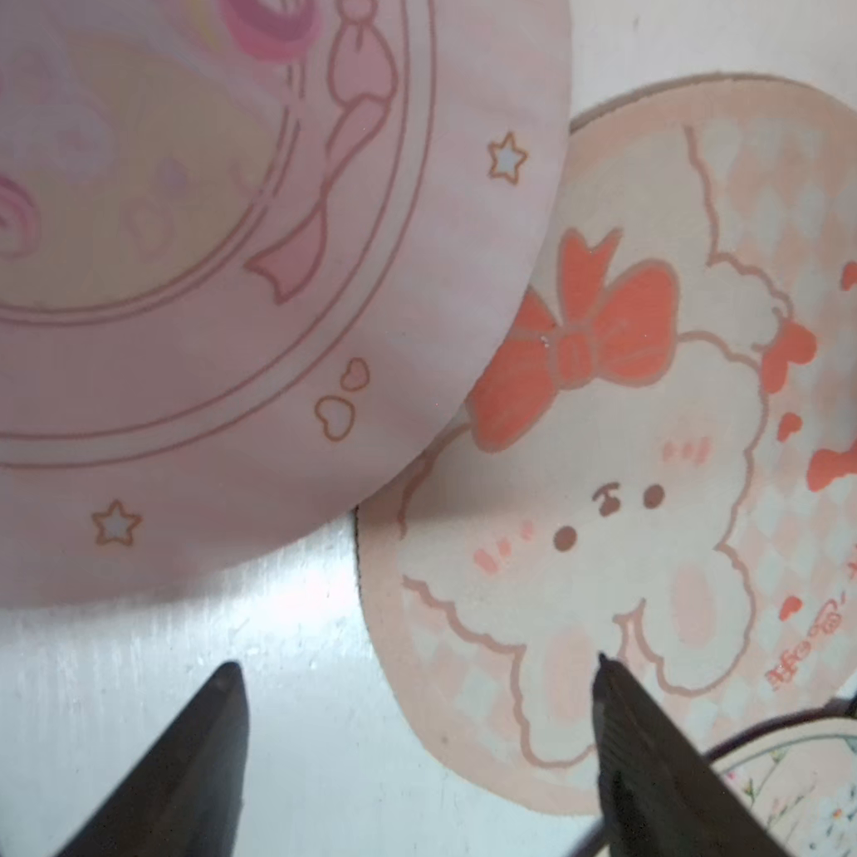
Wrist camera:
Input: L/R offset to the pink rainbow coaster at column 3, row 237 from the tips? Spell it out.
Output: six centimetres left
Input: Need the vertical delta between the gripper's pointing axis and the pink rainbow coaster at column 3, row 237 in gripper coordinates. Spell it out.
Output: seven centimetres up
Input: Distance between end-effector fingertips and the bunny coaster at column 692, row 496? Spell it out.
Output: nine centimetres
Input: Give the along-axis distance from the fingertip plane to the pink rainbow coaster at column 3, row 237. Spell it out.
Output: three centimetres
